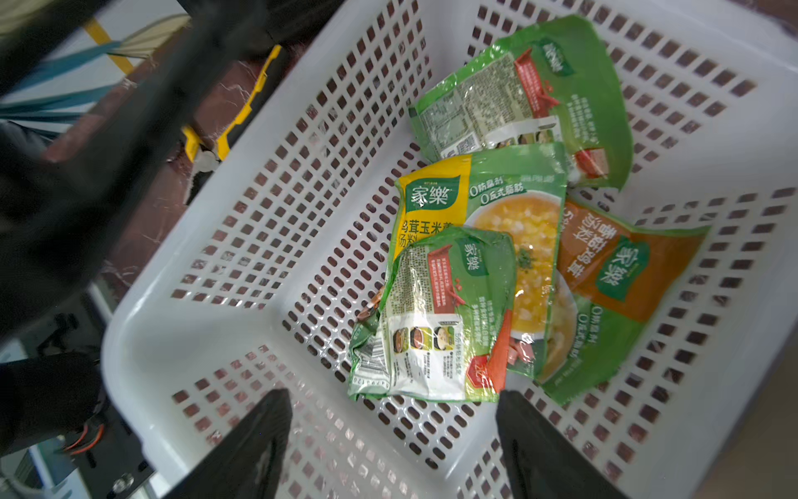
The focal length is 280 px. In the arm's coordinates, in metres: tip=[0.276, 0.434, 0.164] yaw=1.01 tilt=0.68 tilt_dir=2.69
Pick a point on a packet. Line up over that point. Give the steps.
Packet: pixel (439, 321)
Going straight down, the gripper lands at: (408, 353)
Gap right in the image ~ 0.024 m
Gap up in the image ~ 0.022 m
Image right, in the arm's axes = (cos(yaw), sin(yaw)) = (cos(1.01), sin(1.01)) = (0.532, 0.847)
Image up, in the arm's axes = (-sin(yaw), cos(yaw)) = (-0.847, 0.532)
Move = gap right * image right + gap up * image up = 0.024 * (0.532, 0.847) + 0.022 * (-0.847, 0.532) = (-0.006, 0.032) m
New position = tip + move = (0.276, 0.434) + (-0.006, 0.032) = (0.270, 0.466) m
Distance to move = sqrt((-0.006)**2 + 0.032**2) = 0.033 m
Already lined up (within 0.02 m)? 0.033 >= 0.02, so no
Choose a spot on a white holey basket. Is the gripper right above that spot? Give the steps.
White holey basket: pixel (264, 271)
Going straight down, the gripper lands at: (408, 353)
Gap right in the image ~ -0.112 m
Gap up in the image ~ 0.057 m
Image right, in the arm's axes = (cos(yaw), sin(yaw)) = (cos(1.01), sin(1.01)) = (0.532, 0.847)
Image up, in the arm's axes = (-sin(yaw), cos(yaw)) = (-0.847, 0.532)
Move = gap right * image right + gap up * image up = -0.112 * (0.532, 0.847) + 0.057 * (-0.847, 0.532) = (-0.108, -0.065) m
New position = tip + move = (0.276, 0.434) + (-0.108, -0.065) = (0.168, 0.369) m
Distance to move = sqrt((-0.108)**2 + (-0.065)**2) = 0.126 m
Lined up (within 0.02 m)? 0.126 >= 0.02, so no
